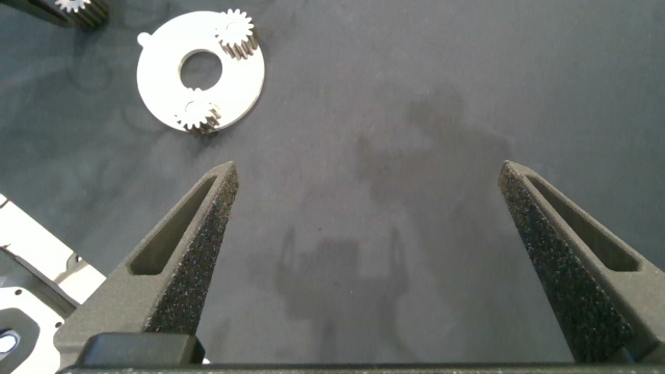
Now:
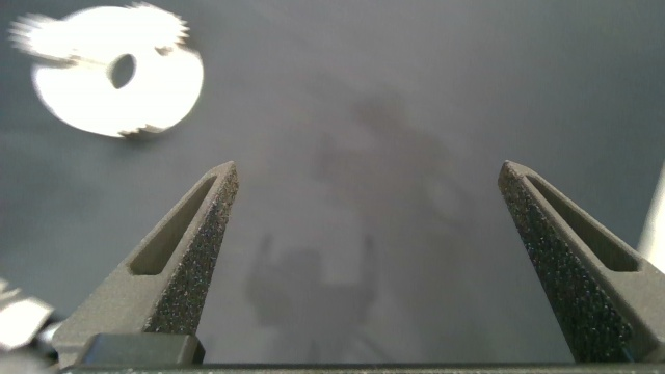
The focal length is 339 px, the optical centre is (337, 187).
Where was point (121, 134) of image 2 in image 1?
[185, 128]
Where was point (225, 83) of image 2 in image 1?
[287, 85]
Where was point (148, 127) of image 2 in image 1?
[209, 122]
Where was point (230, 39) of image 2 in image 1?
[295, 41]
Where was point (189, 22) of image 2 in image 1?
[257, 21]
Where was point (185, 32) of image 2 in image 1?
[251, 30]
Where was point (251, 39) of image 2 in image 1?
[317, 42]
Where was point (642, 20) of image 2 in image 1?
out of view
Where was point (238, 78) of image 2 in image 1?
[300, 80]
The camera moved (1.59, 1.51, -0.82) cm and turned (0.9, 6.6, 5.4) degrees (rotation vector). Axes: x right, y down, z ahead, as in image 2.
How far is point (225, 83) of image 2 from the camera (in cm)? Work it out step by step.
Match in image 1: (287, 85)
Lens distortion: small
Corrected for the turn = (287, 85) rotated by (-0.9, -6.6, -5.4) degrees = (237, 95)
Disparity in x = 237 - 225 = 12 px
Pixels from centre = 237 - 337 = -100 px
Depth = (focal length * move right - pixels from centre * move ahead) / disparity = (339 * 1.59 - (-100) * (-0.82)) / 12 = (539.01 - 82) / 12 = 457.01 / 12 = 38.1 cm
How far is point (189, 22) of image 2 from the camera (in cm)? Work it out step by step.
Match in image 1: (257, 21)
Lens distortion: small
Corrected for the turn = (257, 21) rotated by (-0.9, -6.6, -5.4) degrees = (200, 32)
Disparity in x = 200 - 189 = 11 px
Pixels from centre = 200 - 337 = -137 px
Depth = (focal length * move right - pixels from centre * move ahead) / disparity = (339 * 1.59 - (-137) * (-0.82)) / 11 = (539.01 - 112.34) / 11 = 426.67 / 11 = 38.8 cm
